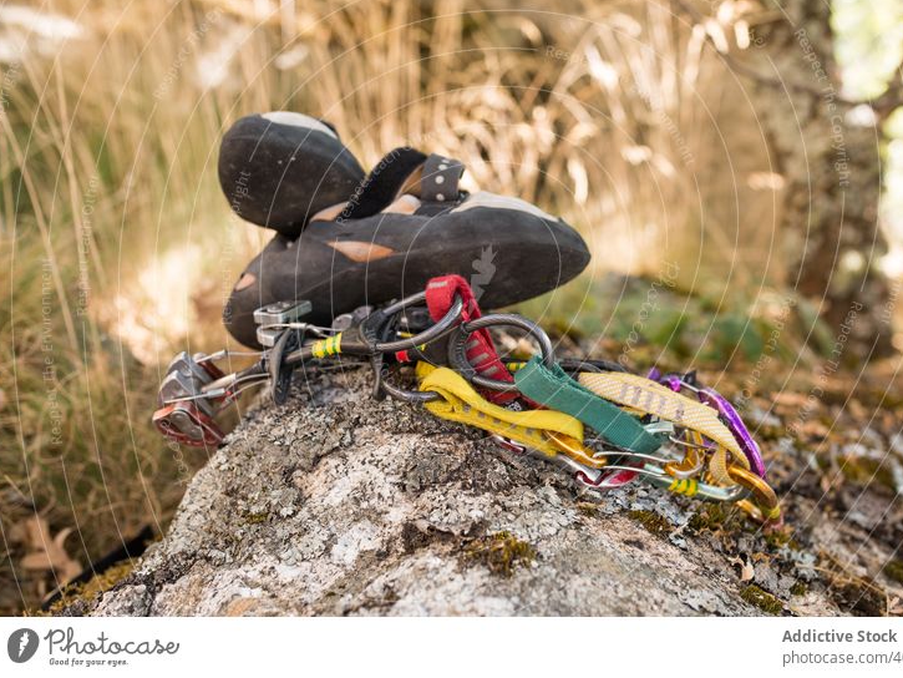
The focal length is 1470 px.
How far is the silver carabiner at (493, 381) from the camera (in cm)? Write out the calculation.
Edge pixels: (449, 353), (554, 353)
Physical span ≈ 6.4 cm
Span in pixels = 554 - 449 = 105 px
Distance from the camera = focal length × physical span / span in pixels = 1470 × 6.4 / 105 = 89.6 cm
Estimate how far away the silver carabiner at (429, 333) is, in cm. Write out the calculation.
Edge pixels: (375, 354), (463, 301)
Physical span ≈ 6.2 cm
Span in pixels = √((463 - 375)² + (354 - 301)²) = 103 px
Distance from the camera = focal length × physical span / span in pixels = 1470 × 6.2 / 103 = 88.5 cm
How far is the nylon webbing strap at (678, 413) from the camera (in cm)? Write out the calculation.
Edge pixels: (583, 373), (734, 482)
Physical span ≈ 11.3 cm
Span in pixels = √((734 - 583)² + (482 - 373)²) = 186 px
Distance from the camera = focal length × physical span / span in pixels = 1470 × 11.3 / 186 = 89.3 cm
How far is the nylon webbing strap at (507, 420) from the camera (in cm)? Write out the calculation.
Edge pixels: (415, 376), (582, 443)
Physical span ≈ 11.0 cm
Span in pixels = √((582 - 415)² + (443 - 376)²) = 180 px
Distance from the camera = focal length × physical span / span in pixels = 1470 × 11.0 / 180 = 89.8 cm
